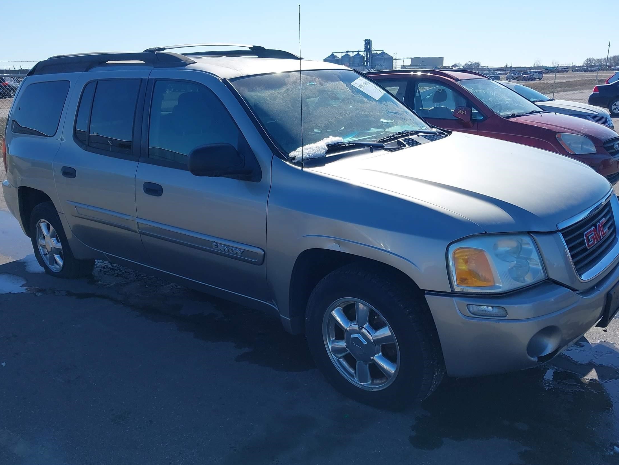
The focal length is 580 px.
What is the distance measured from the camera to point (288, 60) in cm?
462

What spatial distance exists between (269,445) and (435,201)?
1490 mm

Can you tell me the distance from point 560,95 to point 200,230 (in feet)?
101

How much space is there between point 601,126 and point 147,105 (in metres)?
6.35

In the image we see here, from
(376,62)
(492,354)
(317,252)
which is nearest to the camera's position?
(492,354)

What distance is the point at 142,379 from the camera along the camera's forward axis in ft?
12.1

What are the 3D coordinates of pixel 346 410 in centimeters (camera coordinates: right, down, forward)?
(21, 99, 327)

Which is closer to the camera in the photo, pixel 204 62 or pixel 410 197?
pixel 410 197

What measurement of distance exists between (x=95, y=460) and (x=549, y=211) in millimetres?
2594

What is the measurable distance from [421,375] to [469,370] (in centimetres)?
24

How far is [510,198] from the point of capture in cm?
296

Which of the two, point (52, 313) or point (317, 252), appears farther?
point (52, 313)

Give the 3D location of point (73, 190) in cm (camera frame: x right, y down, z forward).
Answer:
(-191, -34, 472)

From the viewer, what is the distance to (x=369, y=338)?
3145 mm

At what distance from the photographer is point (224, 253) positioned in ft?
12.1

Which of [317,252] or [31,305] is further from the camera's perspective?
[31,305]

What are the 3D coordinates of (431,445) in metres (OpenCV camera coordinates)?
(0.61, 1.07, 2.93)

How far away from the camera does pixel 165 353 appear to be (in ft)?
13.2

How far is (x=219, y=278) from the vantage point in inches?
152

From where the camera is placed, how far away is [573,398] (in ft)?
10.8

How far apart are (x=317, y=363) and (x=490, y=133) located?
203 inches

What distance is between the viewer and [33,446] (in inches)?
120

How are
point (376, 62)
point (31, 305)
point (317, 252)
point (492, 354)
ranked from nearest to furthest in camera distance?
point (492, 354), point (317, 252), point (31, 305), point (376, 62)
